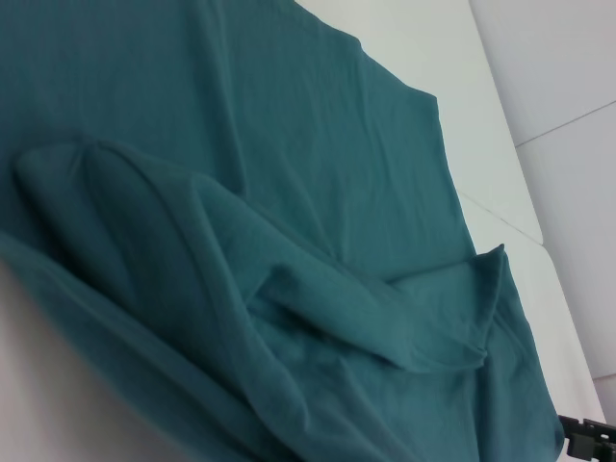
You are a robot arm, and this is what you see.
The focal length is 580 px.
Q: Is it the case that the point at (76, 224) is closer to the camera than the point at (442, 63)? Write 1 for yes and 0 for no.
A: 1
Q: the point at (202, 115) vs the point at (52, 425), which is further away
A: point at (202, 115)
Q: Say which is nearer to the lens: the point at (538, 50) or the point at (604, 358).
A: point at (604, 358)
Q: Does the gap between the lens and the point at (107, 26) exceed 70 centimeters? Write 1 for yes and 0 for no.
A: 0
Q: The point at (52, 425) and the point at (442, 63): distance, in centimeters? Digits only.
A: 71.0
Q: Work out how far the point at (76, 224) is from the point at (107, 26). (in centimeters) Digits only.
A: 12.2
